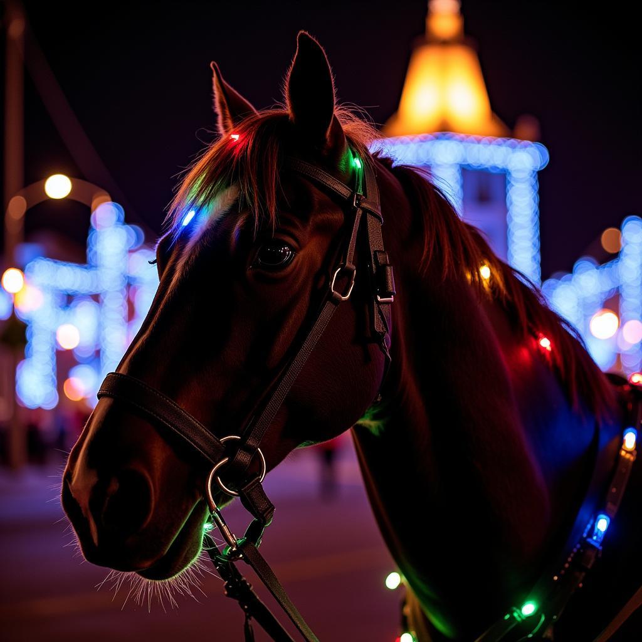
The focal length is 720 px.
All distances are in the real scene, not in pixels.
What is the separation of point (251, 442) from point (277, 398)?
0.11 meters

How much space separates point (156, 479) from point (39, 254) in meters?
49.0

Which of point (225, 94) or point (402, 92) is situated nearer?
point (225, 94)

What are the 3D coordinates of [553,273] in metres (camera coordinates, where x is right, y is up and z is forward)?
(17.43, 3.54, 54.16)

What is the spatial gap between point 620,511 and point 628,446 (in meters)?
0.20

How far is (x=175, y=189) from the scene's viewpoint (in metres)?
2.10

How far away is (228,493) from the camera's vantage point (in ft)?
5.11

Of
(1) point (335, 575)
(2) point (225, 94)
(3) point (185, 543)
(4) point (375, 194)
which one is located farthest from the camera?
(1) point (335, 575)

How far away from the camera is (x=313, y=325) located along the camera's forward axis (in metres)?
1.68

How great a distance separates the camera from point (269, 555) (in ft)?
29.6

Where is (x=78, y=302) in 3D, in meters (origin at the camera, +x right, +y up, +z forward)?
(-12.12, 0.92, 36.19)

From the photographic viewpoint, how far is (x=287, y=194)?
1747 millimetres

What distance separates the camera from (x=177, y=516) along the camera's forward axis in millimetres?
1518

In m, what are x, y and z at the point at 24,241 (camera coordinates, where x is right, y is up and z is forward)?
(-20.36, 5.49, 49.75)

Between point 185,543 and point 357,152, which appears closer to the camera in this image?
point 185,543

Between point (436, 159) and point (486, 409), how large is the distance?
29597 millimetres

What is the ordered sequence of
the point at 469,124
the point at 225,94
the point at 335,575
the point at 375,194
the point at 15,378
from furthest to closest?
the point at 469,124 → the point at 15,378 → the point at 335,575 → the point at 225,94 → the point at 375,194

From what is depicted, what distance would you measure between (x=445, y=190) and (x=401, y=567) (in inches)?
44.1

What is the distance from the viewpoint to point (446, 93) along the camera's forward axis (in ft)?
115

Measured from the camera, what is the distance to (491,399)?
6.37ft

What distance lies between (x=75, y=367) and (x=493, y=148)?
25.1 metres

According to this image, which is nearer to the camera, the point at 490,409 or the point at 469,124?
the point at 490,409

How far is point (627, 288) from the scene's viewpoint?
30.6 metres
